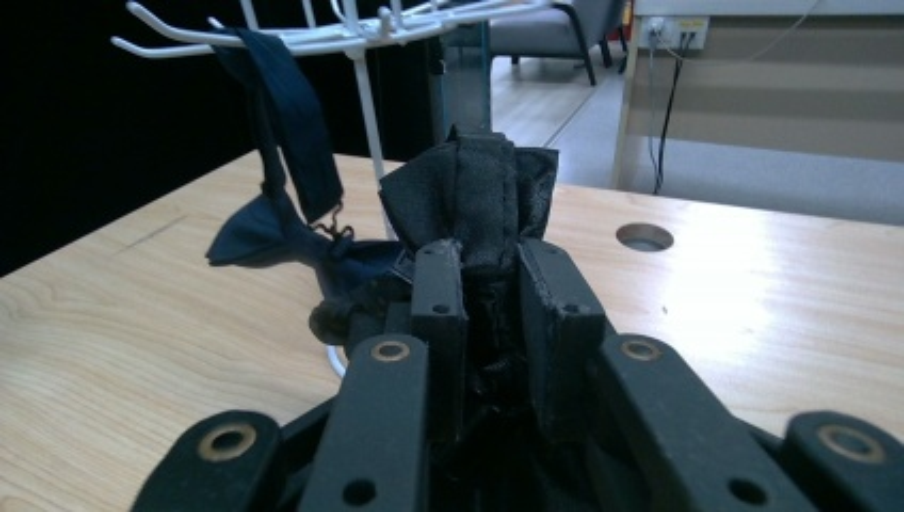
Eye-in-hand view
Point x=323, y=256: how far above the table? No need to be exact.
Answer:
Around 5 inches.
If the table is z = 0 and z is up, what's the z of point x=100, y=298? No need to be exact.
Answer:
Around 0 inches.
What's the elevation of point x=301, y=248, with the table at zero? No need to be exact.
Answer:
Around 5 inches.
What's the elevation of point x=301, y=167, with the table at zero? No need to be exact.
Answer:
Around 6 inches.
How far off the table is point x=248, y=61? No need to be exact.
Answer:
Around 8 inches.
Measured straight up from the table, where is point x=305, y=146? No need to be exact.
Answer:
Around 7 inches.
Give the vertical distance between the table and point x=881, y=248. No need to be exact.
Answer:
Around 0 inches.
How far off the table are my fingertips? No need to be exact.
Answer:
Around 7 inches.
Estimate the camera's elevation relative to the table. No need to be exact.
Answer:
Around 9 inches.
